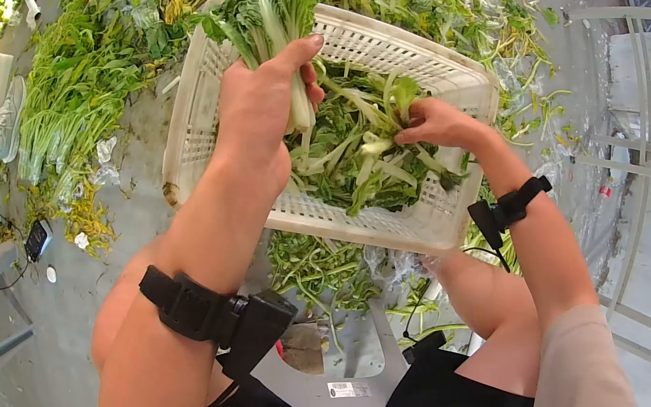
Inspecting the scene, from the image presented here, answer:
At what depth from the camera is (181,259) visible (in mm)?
162

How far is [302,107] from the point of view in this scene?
224mm

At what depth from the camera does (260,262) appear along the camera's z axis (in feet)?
2.46

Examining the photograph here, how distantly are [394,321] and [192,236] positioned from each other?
0.86 metres

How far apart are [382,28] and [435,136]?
0.20 metres

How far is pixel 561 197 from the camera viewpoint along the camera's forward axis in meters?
0.91

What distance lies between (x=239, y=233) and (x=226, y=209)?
0.02m

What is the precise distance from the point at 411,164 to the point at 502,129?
17.02 inches

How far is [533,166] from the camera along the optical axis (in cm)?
85.0

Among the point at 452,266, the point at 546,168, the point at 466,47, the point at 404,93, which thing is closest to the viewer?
the point at 404,93

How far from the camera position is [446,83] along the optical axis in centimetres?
56.2

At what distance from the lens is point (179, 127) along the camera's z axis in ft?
1.28

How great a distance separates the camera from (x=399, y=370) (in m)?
0.54

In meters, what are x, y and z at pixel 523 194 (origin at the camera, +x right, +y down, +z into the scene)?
(0.234, -0.015, 0.290)

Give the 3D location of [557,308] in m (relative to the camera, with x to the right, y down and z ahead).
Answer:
(0.254, 0.113, 0.230)

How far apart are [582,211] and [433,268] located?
1001 mm

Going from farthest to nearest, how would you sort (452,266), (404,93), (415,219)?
(415,219) > (452,266) > (404,93)

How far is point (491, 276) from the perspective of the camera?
1.520 ft

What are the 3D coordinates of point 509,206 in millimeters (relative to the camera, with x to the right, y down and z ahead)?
(222, 0, 305)

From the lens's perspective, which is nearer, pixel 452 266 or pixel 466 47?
pixel 452 266

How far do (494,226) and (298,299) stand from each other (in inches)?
23.83

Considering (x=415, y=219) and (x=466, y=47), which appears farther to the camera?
(x=466, y=47)
